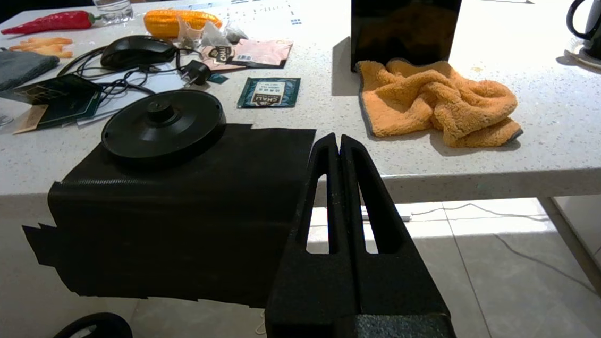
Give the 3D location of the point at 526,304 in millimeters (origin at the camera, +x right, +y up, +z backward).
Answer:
(723, -433, -1083)

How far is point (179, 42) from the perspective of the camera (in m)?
0.58

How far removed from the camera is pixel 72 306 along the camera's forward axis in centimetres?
114.1

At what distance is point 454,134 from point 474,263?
1.04 m

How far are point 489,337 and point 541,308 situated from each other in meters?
0.21

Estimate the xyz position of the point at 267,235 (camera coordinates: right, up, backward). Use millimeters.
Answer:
(-31, -63, -332)

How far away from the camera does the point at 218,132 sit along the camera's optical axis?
380mm

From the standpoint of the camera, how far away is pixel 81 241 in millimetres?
374

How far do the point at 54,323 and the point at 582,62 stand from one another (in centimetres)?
144.0

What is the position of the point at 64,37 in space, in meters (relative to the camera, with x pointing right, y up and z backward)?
(-0.451, 0.252, -0.663)

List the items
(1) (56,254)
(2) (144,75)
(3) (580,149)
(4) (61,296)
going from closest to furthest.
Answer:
(3) (580,149)
(1) (56,254)
(2) (144,75)
(4) (61,296)

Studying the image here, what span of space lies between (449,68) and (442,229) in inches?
39.77

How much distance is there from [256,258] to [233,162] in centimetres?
9.9

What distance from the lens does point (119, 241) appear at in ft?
1.20

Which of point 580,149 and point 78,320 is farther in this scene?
point 78,320

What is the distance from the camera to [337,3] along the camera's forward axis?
0.71 m

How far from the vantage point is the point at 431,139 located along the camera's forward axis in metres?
0.36

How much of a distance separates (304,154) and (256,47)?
0.937 feet

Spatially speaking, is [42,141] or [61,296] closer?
[42,141]

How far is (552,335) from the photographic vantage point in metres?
1.01

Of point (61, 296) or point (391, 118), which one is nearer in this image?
point (391, 118)

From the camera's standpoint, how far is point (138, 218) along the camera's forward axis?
345 mm

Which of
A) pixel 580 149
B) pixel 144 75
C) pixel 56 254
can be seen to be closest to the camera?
pixel 580 149
